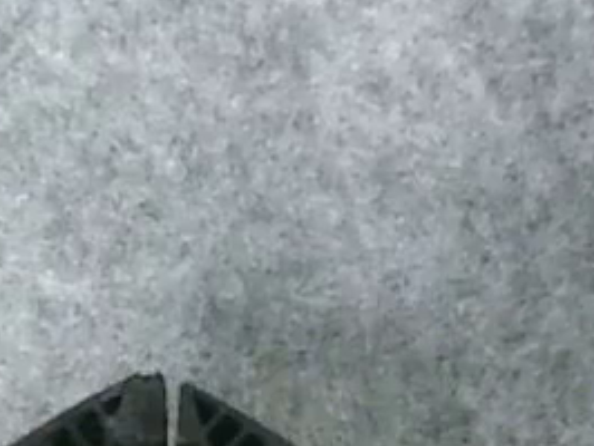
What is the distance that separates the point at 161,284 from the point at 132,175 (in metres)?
0.016

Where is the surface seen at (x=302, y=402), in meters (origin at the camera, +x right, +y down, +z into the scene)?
(0.001, 0.025, 0.138)

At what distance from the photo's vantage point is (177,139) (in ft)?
0.466

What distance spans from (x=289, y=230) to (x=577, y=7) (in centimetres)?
5.1

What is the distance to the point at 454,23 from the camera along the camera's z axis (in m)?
0.144

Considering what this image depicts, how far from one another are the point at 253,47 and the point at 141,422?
56 millimetres

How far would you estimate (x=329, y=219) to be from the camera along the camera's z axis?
0.463ft

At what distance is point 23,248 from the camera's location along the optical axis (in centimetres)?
14.0

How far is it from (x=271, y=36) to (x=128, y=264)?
3.8cm

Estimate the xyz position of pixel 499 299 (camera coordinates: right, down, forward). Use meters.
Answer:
(0.028, 0.011, 0.140)

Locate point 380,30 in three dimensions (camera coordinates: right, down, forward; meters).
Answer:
(0.012, -0.027, 0.144)

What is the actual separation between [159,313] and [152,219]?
1.3 centimetres

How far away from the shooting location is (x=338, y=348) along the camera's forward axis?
13.9 cm

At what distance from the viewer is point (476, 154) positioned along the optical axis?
14.2 centimetres

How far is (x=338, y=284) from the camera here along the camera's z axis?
0.459 feet

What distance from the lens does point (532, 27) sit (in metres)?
0.144

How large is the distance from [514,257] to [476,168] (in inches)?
0.53

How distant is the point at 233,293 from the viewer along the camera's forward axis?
140mm
